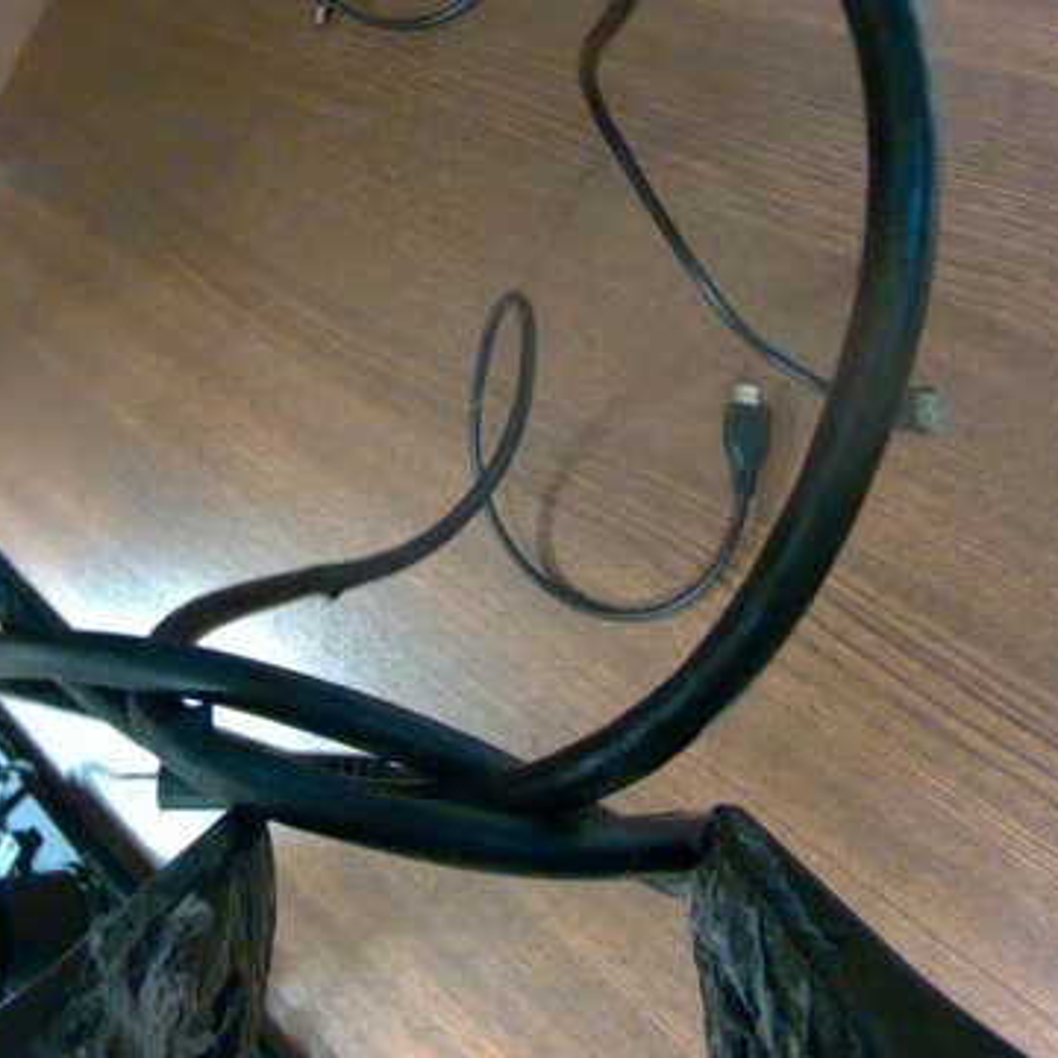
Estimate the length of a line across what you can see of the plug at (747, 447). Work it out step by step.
Physical size ≈ 5.5 cm
Edges: (747, 383), (747, 495)
Size in pixels = 495 - 383 = 112 px
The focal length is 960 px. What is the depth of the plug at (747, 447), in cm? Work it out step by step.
Distance = focal length * physical size / size in pixels = 960 * 5.5 / 112 = 47.1 cm
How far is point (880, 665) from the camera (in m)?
0.403
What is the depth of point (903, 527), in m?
0.411
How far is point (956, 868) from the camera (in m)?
0.374
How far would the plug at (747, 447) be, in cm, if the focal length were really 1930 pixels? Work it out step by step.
Distance = focal length * physical size / size in pixels = 1930 * 5.5 / 112 = 94.8 cm
